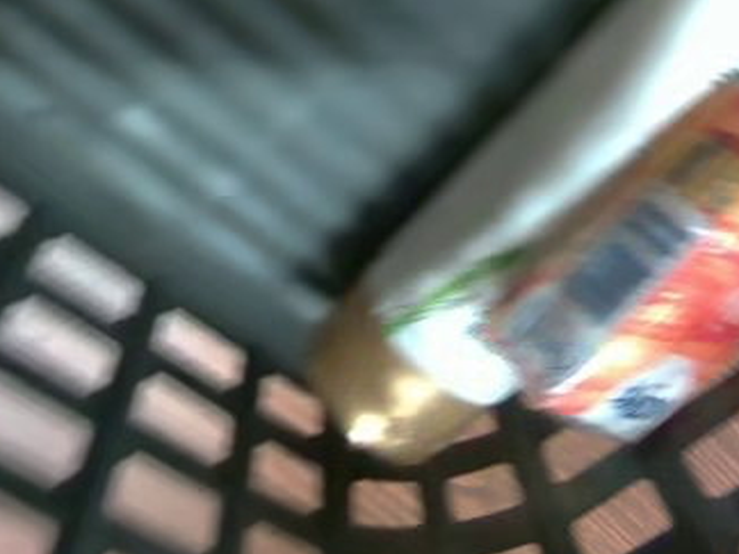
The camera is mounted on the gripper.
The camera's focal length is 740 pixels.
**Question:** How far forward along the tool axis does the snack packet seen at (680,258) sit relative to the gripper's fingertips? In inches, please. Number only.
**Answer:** 1.9

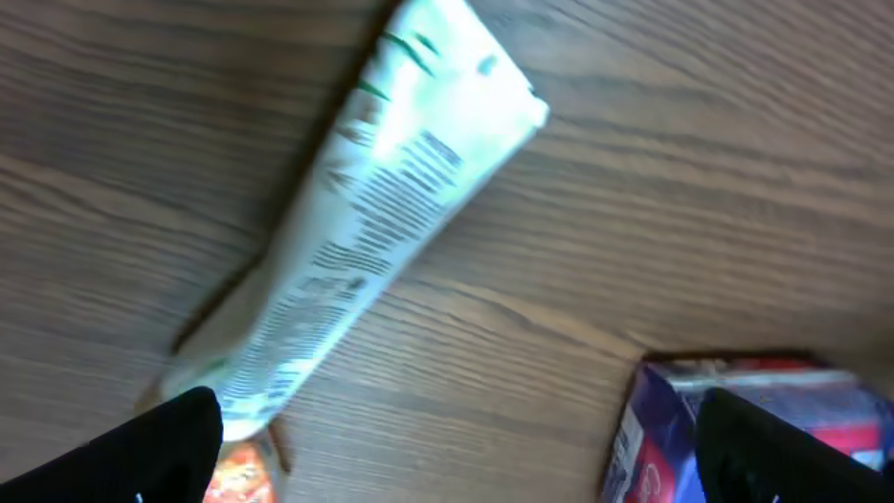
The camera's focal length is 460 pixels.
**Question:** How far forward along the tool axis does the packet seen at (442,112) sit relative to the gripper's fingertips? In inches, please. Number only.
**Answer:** 3.4

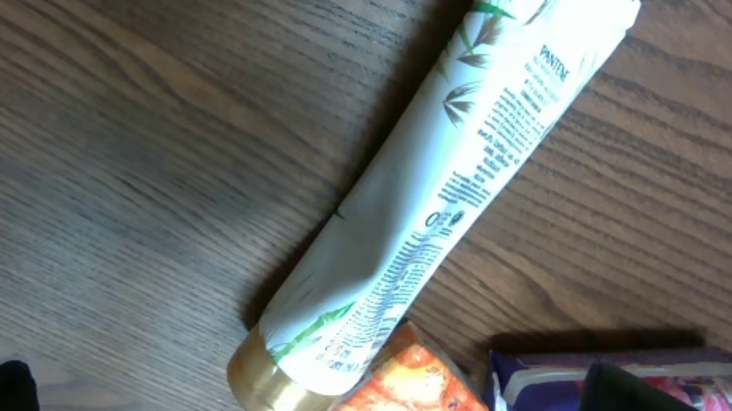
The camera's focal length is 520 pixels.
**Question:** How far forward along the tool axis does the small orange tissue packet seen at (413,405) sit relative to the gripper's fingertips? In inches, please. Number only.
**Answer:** 3.9

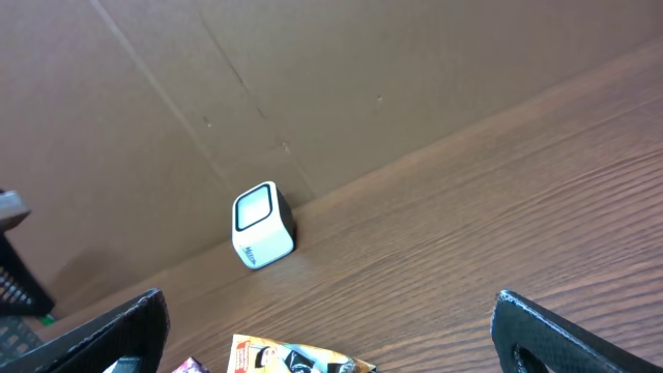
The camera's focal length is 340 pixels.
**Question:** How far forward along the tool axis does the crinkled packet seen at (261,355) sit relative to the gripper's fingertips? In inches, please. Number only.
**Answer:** 4.9

